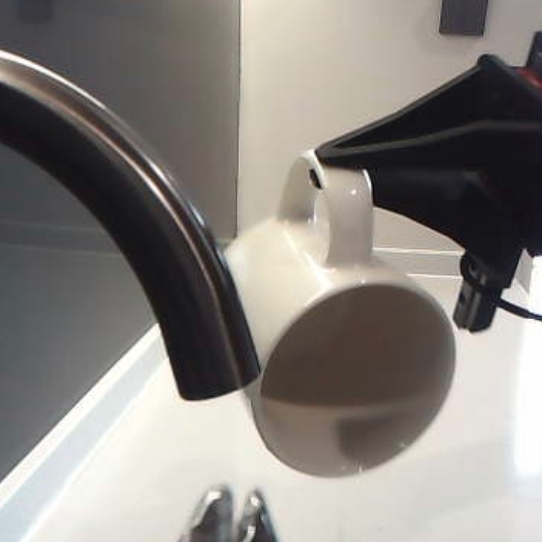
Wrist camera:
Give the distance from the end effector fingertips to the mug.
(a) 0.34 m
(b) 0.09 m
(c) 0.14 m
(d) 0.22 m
d
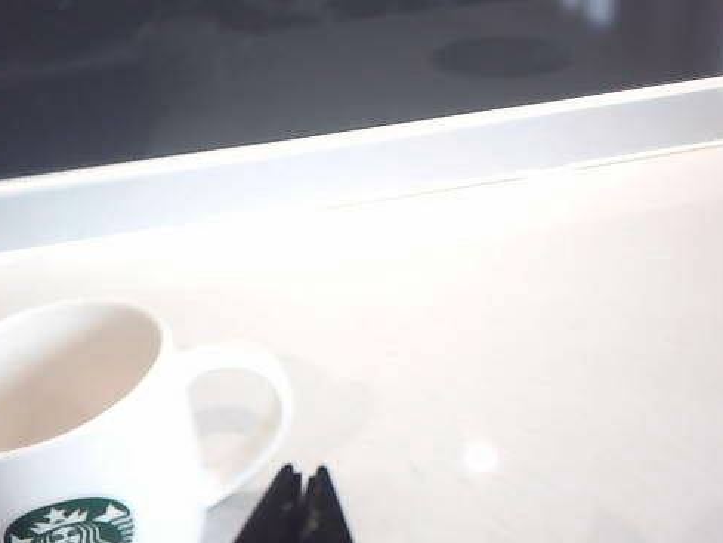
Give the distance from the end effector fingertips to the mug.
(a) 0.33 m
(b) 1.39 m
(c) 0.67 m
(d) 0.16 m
d
